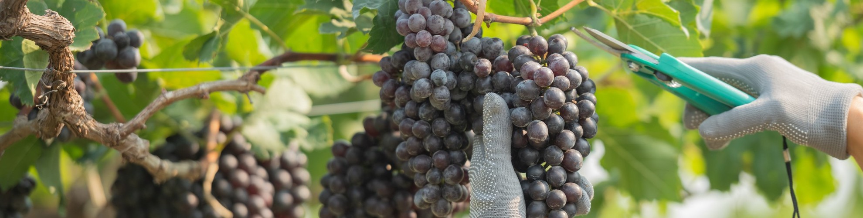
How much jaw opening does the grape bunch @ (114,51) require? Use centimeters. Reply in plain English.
The width across the grape bunch @ (114,51) works out to 7.2 cm.
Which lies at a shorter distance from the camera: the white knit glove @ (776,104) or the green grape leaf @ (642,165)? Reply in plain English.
Of the white knit glove @ (776,104) and the green grape leaf @ (642,165), nearest the camera position is the white knit glove.
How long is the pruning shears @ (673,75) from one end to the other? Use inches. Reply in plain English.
The maximum extent of the pruning shears @ (673,75) is roughly 6.9 in.
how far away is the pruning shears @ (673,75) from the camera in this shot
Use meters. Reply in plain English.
The pruning shears @ (673,75) appears at a camera distance of 0.780 m.
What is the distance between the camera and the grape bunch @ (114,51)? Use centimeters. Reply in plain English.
From where the picture was taken, the grape bunch @ (114,51) is about 85.0 cm away.
